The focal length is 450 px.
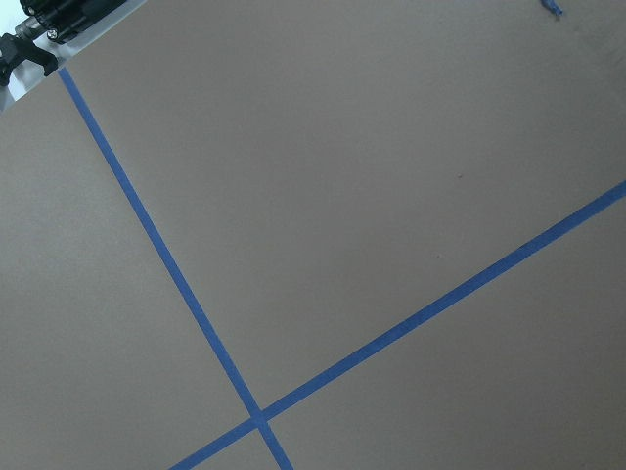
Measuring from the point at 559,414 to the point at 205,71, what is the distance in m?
0.429

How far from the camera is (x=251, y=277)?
410mm

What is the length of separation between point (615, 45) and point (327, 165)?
25.7 centimetres

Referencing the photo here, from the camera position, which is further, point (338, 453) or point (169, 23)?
point (169, 23)

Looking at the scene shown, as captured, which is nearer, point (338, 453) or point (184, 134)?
point (338, 453)

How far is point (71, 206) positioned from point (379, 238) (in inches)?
11.93

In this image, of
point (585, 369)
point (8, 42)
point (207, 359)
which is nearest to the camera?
point (585, 369)

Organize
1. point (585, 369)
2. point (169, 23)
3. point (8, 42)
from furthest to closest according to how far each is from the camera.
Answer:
point (8, 42) → point (169, 23) → point (585, 369)

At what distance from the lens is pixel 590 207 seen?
1.197ft

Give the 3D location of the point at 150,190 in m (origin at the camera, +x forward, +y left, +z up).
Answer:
(0.436, 0.156, 0.045)

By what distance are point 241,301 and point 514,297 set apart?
0.763ft

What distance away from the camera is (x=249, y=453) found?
39.7 cm

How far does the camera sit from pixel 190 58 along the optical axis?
0.440 metres

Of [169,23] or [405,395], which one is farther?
[169,23]

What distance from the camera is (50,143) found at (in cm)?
46.1

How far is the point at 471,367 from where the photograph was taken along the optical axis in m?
0.371

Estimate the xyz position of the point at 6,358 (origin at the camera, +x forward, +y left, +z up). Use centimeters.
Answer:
(44.7, 30.4, -12.1)

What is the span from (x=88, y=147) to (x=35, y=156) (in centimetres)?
6.1

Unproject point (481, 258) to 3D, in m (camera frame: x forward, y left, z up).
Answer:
(0.377, -0.140, -0.018)

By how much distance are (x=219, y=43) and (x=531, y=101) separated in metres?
0.288

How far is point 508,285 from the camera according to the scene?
0.371 metres

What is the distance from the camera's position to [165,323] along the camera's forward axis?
1.380 feet

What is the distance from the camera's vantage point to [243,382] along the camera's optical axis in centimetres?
40.3
